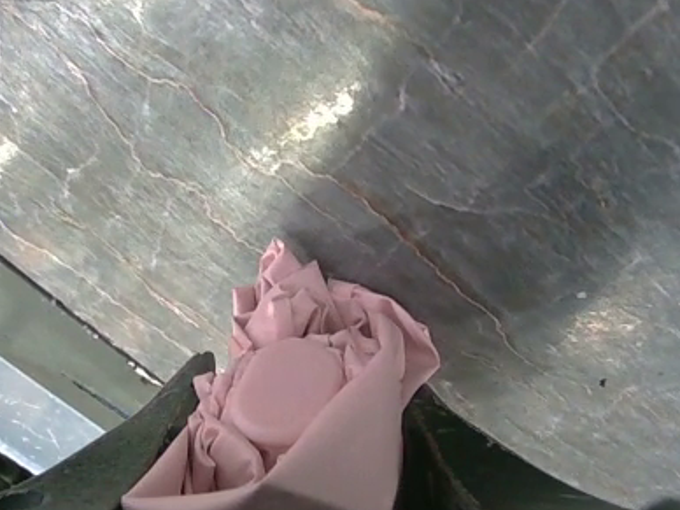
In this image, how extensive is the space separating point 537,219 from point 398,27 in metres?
0.04

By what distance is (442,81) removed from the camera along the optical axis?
90mm

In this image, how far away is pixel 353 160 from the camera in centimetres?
11.0

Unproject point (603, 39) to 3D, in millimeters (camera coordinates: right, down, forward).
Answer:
(29, -23, 77)

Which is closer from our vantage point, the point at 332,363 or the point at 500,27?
the point at 500,27

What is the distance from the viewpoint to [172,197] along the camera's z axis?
0.474 feet

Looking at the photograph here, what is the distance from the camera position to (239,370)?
0.366ft

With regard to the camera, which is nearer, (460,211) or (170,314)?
(460,211)

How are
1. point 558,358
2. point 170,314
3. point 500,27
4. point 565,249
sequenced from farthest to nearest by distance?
point 170,314 → point 558,358 → point 565,249 → point 500,27

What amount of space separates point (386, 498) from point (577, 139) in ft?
0.17

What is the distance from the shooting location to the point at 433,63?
0.09 metres

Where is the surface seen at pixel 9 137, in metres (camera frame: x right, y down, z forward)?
(-0.077, -0.027, 0.157)

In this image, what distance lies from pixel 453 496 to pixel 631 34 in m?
0.05

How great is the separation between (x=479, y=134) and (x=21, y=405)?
0.40 m

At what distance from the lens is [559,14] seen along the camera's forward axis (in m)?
0.08

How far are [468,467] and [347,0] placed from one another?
6.1 cm

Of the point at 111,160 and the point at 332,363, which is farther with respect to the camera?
the point at 111,160

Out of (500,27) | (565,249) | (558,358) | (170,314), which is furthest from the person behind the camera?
(170,314)

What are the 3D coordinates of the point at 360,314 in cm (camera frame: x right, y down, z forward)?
(0.4, 1.1, 12.3)

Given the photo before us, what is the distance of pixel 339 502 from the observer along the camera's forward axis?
0.09m

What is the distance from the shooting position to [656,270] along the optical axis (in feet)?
0.33

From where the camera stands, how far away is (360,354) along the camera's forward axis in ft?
0.37

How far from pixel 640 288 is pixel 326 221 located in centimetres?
5.3
